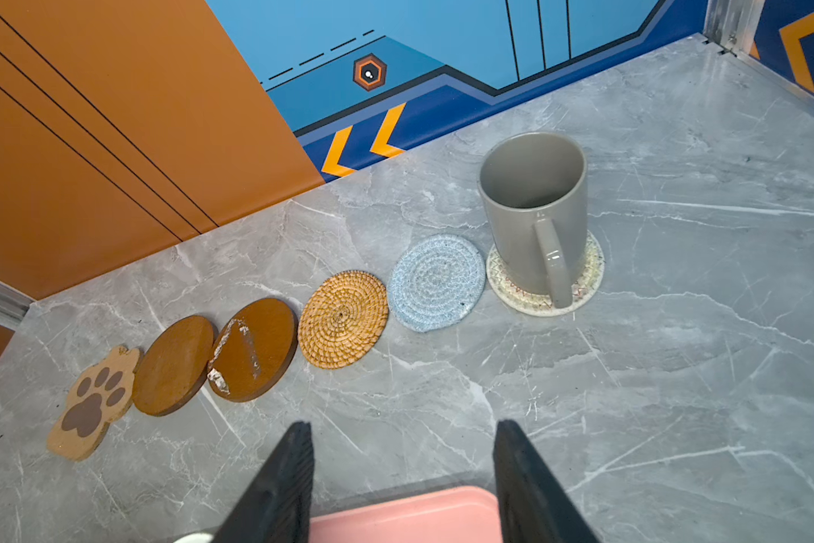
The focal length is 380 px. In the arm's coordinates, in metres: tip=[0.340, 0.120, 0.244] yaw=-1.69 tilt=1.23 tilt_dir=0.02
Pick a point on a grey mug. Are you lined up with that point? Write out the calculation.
Grey mug: at (532, 221)
Spot straight below the gripper: (532, 533)
Gap right in the picture ≈ 0.049 m
Gap up in the picture ≈ 0.154 m
Picture right, in the arm's axes = (cos(yaw), sin(yaw)) = (cos(-1.69), sin(-1.69)) = (-0.119, -0.993)
Picture up, in the arm's axes = (-sin(yaw), cos(yaw)) = (0.993, -0.119)
Move = gap right × picture right + gap up × picture up = 0.049 × (-0.119, -0.993) + 0.154 × (0.993, -0.119) = (0.147, -0.067) m
New position = tip + move = (0.340, 0.120) + (0.147, -0.067) = (0.487, 0.053) m
Length of the move = √(0.147² + (-0.067)²) = 0.162 m
Lined up (within 0.02 m)? 0.162 ≥ 0.02, so no
